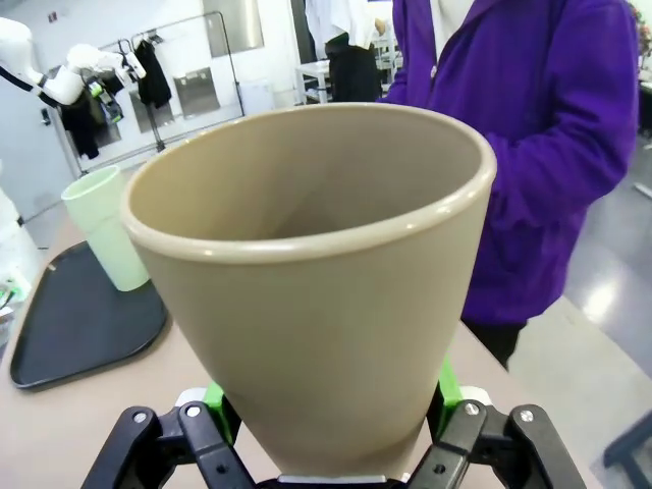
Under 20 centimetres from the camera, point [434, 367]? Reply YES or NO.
YES.
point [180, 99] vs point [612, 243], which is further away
Point [180, 99] lies farther out.
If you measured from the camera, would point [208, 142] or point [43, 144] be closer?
Should be point [208, 142].
